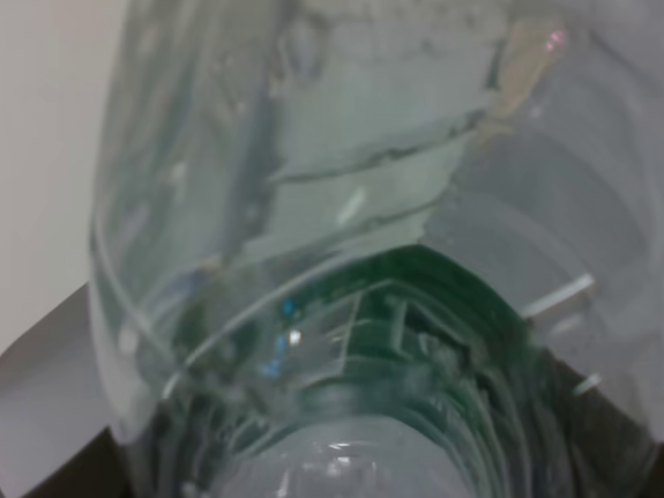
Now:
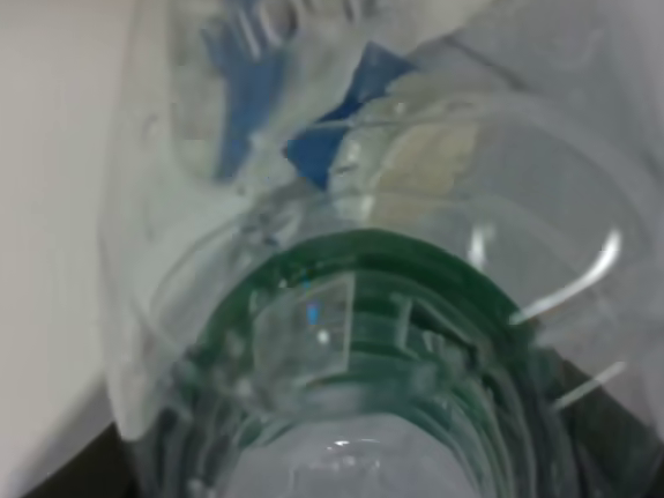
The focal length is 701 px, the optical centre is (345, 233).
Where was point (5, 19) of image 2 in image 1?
out of view
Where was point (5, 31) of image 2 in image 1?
out of view
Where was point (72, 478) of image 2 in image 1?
on the gripper
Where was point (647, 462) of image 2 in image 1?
on the gripper
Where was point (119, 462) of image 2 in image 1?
on the gripper
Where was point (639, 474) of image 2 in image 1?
on the gripper
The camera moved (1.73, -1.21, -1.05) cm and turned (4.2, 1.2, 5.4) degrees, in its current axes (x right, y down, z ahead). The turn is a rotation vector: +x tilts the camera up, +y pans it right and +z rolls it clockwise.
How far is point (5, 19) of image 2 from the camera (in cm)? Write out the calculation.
Same point in image 1: out of view, so can't triangulate
Estimated depth ≈ 19.5 cm
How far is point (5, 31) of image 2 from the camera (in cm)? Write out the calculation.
Same point in image 1: out of view, so can't triangulate
Estimated depth ≈ 19.7 cm
